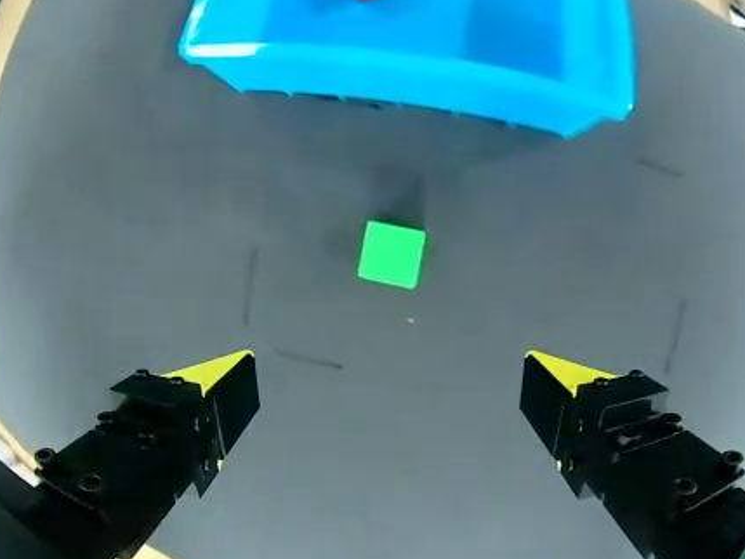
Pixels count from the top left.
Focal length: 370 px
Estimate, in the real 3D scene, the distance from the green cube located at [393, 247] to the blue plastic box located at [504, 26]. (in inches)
6.4 in
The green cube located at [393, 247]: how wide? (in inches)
1.2 in
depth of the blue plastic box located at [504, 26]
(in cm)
20.9 cm
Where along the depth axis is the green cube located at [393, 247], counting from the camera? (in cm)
18.5 cm
